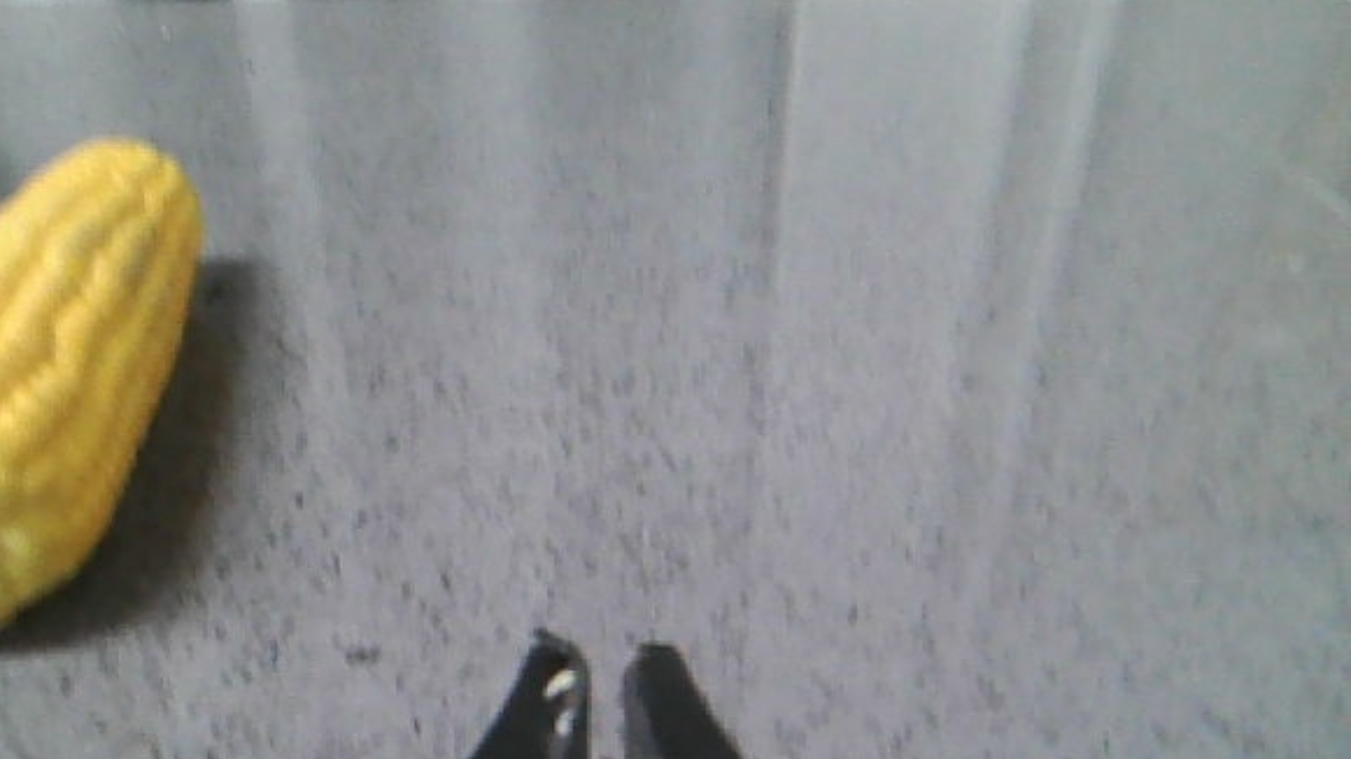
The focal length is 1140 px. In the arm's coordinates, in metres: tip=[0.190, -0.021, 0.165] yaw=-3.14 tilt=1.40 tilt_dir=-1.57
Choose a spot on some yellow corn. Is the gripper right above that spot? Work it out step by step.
Yellow corn: pixel (12, 382)
Where the gripper would land: (621, 720)
Offset right in the picture: about -0.101 m
Offset up in the picture: about 0.088 m
Picture right, in the arm's axes = (cos(yaw), sin(yaw)) = (cos(-3.14), sin(-3.14)) = (-1.000, -0.002)
Picture up, in the arm's axes = (-sin(yaw), cos(yaw)) = (0.002, -1.000)
Move = offset right * picture right + offset up * picture up = -0.101 * (-1.000, -0.002) + 0.088 * (0.002, -1.000) = (0.101, -0.088) m
New position = tip + move = (0.190, -0.021) + (0.101, -0.088) = (0.291, -0.109) m
Distance to move = sqrt(0.101^2 + (-0.088)^2) = 0.134 m
Lined up (within 0.02 m)? 0.134 >= 0.02, so no
